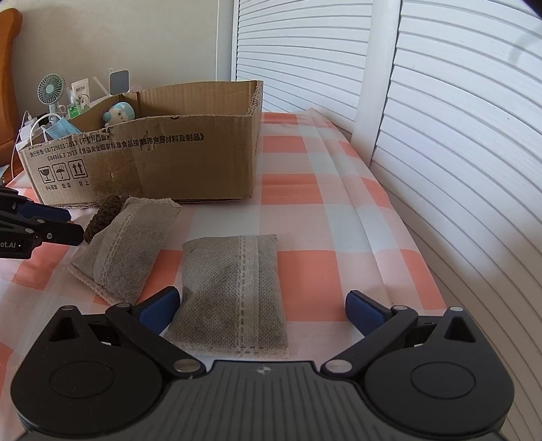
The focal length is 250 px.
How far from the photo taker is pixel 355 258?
7.05 inches

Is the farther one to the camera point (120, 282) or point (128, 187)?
point (128, 187)

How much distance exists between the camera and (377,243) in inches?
7.56

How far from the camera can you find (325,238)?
0.194m

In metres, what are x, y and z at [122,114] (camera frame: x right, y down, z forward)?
(-0.226, -0.167, 0.326)

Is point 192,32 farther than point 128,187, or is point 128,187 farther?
point 192,32

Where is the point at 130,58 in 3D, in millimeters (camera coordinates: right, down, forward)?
(-517, -619, 718)

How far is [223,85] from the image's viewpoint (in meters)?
0.371

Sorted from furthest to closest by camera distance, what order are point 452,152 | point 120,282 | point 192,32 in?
point 192,32 → point 452,152 → point 120,282

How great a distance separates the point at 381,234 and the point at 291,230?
76 mm

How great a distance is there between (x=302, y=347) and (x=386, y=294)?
0.069 m

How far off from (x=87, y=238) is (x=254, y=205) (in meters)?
0.144

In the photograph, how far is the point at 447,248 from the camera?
267 millimetres

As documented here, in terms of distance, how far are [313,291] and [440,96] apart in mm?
264

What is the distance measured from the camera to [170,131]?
176 mm

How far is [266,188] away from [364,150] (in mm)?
206

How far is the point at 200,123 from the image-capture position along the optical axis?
175 mm

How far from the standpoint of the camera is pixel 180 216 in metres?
0.210

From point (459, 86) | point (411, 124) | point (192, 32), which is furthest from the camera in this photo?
point (192, 32)

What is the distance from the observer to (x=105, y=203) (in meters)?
0.169

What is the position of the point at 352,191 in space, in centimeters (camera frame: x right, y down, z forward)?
(8.1, -2.9, 24.9)

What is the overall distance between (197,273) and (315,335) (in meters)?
0.076

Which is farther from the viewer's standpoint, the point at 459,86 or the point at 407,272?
the point at 459,86
